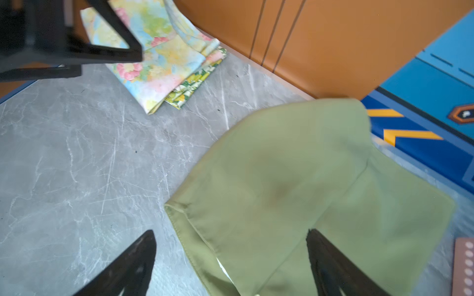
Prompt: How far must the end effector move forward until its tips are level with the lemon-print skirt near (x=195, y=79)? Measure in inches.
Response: 12.4

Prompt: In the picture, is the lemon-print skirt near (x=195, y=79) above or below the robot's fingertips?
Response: above

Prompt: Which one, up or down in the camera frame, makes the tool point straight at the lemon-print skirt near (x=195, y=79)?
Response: up

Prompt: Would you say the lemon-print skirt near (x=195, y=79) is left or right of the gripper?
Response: left

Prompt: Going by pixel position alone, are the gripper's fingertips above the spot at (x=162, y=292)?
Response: yes

